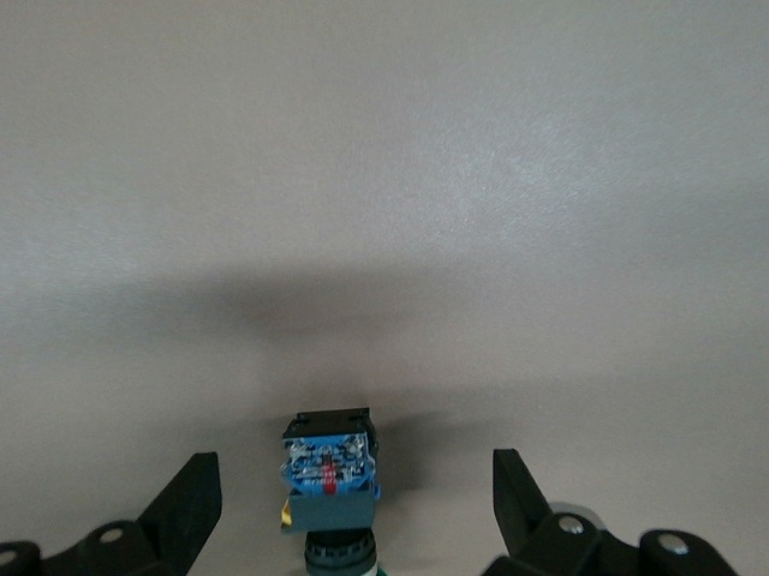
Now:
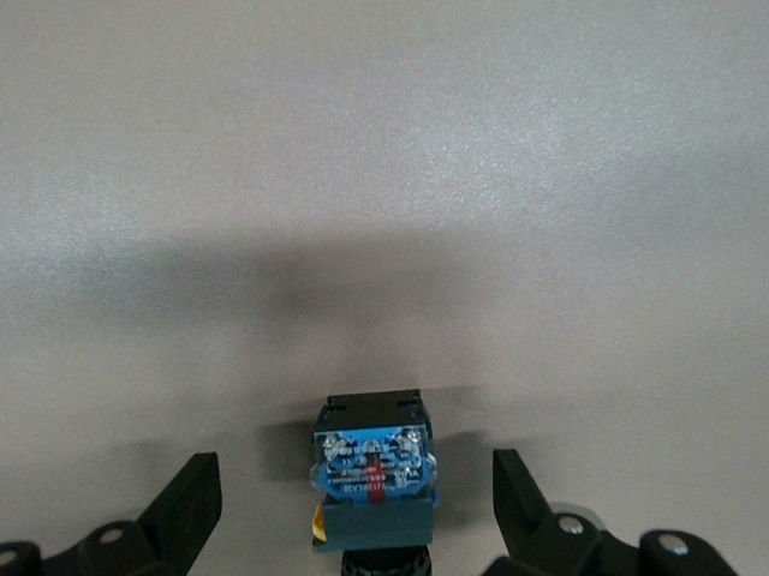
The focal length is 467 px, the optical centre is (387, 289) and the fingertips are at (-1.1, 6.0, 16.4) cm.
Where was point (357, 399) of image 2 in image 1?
[319, 414]
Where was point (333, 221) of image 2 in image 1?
[313, 259]
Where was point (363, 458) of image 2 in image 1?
[319, 459]
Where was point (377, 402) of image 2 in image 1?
[334, 417]
